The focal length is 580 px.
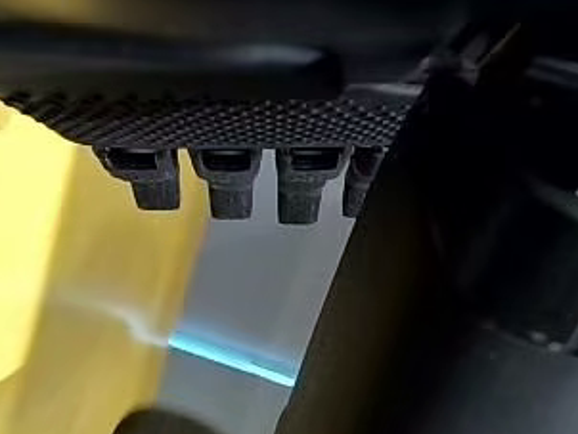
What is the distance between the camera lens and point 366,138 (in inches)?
3.71

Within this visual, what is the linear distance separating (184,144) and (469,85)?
53 millimetres

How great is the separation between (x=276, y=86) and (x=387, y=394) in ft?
0.126

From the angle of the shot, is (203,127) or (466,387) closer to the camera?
(466,387)

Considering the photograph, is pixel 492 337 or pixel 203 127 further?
pixel 203 127

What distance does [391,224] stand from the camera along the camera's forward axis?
6.4 centimetres

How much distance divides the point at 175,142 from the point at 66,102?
0.069 ft

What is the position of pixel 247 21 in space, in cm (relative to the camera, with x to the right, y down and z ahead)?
(-0.4, -2.0, 6.2)

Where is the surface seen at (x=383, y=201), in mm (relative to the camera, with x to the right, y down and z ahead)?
(11, -2, 66)

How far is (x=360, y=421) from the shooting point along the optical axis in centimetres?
6.5

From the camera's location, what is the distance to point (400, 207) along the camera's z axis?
63 mm

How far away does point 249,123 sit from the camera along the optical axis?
3.47 inches

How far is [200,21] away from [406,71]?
2.3 centimetres

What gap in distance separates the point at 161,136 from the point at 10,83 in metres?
0.027

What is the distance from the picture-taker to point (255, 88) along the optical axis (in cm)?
7.3

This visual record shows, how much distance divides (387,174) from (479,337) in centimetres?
2.1

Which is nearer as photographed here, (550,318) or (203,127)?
(550,318)

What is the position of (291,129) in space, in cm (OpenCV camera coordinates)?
(0.0, -1.3, 8.7)

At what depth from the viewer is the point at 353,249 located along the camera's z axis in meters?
0.071

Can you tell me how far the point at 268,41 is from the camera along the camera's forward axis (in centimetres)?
6.4

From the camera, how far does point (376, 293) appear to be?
64 millimetres
